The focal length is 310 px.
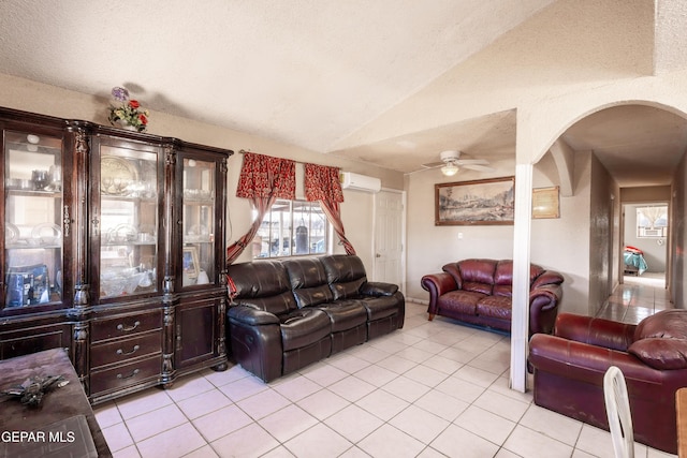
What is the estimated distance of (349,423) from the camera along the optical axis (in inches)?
91.1

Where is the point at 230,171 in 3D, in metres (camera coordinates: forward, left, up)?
(3.66, 1.32, 0.68)

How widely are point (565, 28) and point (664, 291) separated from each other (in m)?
7.95

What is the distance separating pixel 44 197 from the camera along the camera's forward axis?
2.29 meters

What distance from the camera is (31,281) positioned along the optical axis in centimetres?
226

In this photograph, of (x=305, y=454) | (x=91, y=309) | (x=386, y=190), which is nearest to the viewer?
(x=305, y=454)

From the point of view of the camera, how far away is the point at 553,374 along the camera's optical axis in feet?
8.10

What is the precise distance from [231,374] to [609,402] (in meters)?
2.98

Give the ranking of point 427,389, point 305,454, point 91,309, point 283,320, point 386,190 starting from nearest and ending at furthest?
point 305,454 → point 91,309 → point 427,389 → point 283,320 → point 386,190

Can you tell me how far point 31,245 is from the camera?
222cm

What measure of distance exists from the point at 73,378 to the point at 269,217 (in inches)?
111

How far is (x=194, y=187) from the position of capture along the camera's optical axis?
3.08 metres

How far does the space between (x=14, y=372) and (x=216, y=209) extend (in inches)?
72.5

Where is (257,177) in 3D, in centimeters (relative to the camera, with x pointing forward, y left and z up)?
(383, 105, 63)

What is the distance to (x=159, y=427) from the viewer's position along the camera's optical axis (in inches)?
88.3

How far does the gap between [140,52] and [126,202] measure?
3.96 ft

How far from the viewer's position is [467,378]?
119 inches

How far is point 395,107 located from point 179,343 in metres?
3.42

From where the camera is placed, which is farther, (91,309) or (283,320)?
(283,320)

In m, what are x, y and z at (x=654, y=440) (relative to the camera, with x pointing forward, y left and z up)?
(2.08, -2.06, -1.40)

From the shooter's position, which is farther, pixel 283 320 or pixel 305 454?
pixel 283 320

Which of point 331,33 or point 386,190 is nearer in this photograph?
point 331,33

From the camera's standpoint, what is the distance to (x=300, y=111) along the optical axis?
11.9 feet
